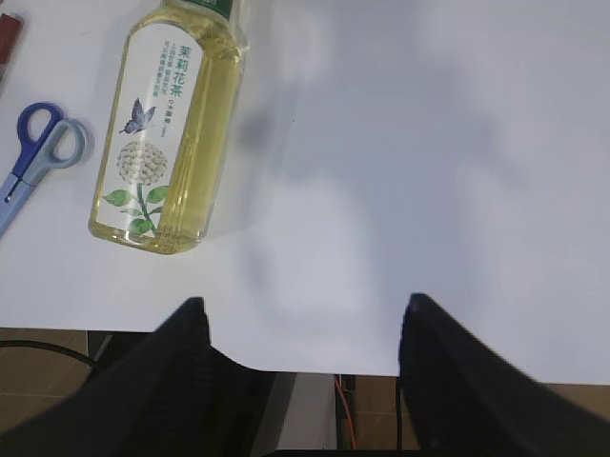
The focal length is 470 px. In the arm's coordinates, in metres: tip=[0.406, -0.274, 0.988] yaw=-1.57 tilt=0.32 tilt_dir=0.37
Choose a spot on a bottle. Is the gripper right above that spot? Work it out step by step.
Bottle: pixel (172, 123)
Where the gripper would land: (331, 211)
Offset right in the image ~ -0.088 m
Offset up in the image ~ 0.056 m
Image right, in the arm's axes = (cos(yaw), sin(yaw)) = (cos(-1.57), sin(-1.57)) = (0.001, -1.000)
Image up, in the arm's axes = (-sin(yaw), cos(yaw)) = (1.000, 0.001)
Move = offset right * image right + offset up * image up = -0.088 * (0.001, -1.000) + 0.056 * (1.000, 0.001) = (0.056, 0.088) m
Target = tip + move = (0.406, -0.274) + (0.056, 0.088) = (0.462, -0.186) m
Distance to move = sqrt(0.056**2 + 0.088**2) = 0.104 m
Lined up (within 0.02 m)? 0.104 >= 0.02, so no
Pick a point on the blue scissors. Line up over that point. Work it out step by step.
Blue scissors: pixel (37, 156)
Where the gripper would land: (331, 211)
Offset right in the image ~ -0.205 m
Offset up in the image ~ 0.036 m
Image right, in the arm's axes = (cos(yaw), sin(yaw)) = (cos(-1.57), sin(-1.57)) = (0.001, -1.000)
Image up, in the arm's axes = (-sin(yaw), cos(yaw)) = (1.000, 0.001)
Move = offset right * image right + offset up * image up = -0.205 * (0.001, -1.000) + 0.036 * (1.000, 0.001) = (0.036, 0.205) m
Target = tip + move = (0.406, -0.274) + (0.036, 0.205) = (0.442, -0.069) m
Distance to move = sqrt(0.036**2 + 0.205**2) = 0.208 m
Lined up before the move (within 0.02 m)? 0.208 >= 0.02, so no
